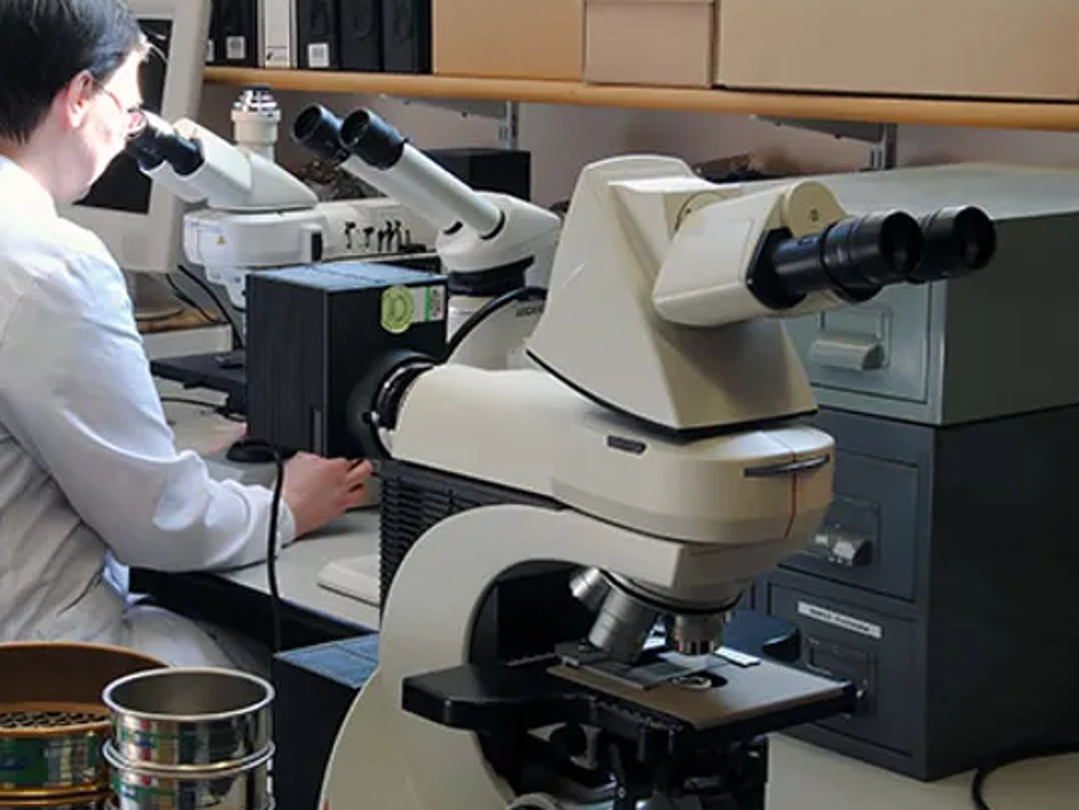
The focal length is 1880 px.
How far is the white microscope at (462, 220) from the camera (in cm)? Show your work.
Edges: (315, 104), (503, 369)
Physical span ≈ 31.1 cm
Apparent span = √((503 − 315)² + (369 − 104)²) = 325 px
Distance from the camera = focal length × physical span / apparent span = 1880 × 31.1 / 325 = 179.9 cm
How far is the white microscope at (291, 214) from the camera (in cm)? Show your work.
Edges: (134, 132), (429, 247)
Physical span ≈ 35.9 cm
Apparent span = √((429 − 134)² + (247 − 132)²) = 317 px
Distance from the camera = focal length × physical span / apparent span = 1880 × 35.9 / 317 = 212.9 cm
